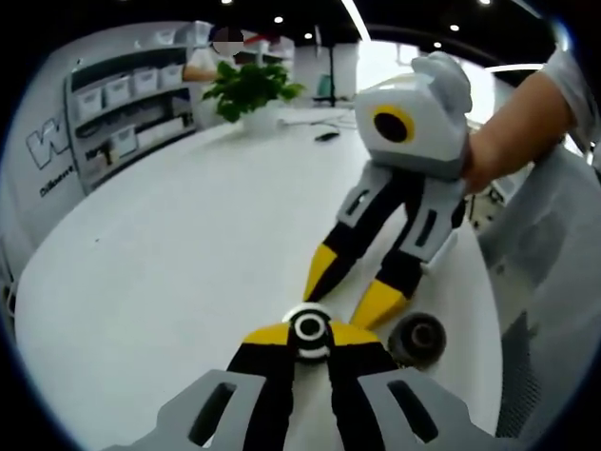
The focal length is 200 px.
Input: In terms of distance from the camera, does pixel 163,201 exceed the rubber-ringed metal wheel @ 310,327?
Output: yes
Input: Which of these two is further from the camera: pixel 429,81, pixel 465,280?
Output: pixel 465,280
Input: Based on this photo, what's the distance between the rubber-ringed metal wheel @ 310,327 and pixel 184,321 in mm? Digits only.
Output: 110
